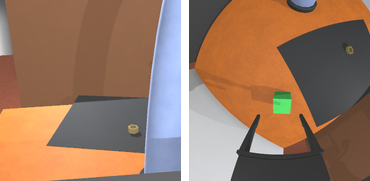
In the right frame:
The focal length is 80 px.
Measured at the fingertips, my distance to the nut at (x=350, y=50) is 30.4 cm.
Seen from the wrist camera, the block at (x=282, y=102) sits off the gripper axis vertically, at 1.7 cm up.
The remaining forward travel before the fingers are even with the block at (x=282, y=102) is 3.3 cm.
